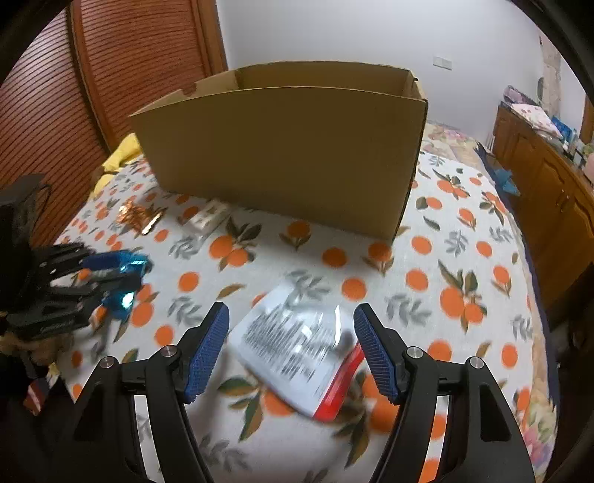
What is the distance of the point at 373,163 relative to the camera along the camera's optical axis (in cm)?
13.7

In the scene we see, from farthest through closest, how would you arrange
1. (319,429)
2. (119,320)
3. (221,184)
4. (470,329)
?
1. (221,184)
2. (119,320)
3. (470,329)
4. (319,429)

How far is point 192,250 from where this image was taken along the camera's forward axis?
0.204 meters

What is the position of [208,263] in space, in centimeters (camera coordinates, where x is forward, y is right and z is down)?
(19.2, -7.2, 1.5)

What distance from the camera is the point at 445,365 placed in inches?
2.62

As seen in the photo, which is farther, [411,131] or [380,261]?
[380,261]

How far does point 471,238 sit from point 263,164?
211 millimetres

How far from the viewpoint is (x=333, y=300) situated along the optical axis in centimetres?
15.9

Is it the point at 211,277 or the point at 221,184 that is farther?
the point at 221,184

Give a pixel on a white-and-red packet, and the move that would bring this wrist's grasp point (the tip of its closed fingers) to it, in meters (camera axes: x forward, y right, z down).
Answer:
(297, 349), offset (0.001, 0.003, 0.026)

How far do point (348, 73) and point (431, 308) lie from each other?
0.328 metres

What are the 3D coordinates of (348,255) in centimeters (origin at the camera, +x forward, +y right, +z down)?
(18.3, 4.7, 0.7)

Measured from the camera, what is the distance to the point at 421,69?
1198 millimetres

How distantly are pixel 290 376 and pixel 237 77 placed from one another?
449mm

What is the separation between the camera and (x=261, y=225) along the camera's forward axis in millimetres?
215

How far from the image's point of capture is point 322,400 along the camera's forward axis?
0.354 ft

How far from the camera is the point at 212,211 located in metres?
0.215

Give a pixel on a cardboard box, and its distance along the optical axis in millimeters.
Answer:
[289, 148], 156 millimeters

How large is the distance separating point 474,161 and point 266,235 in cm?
113.3
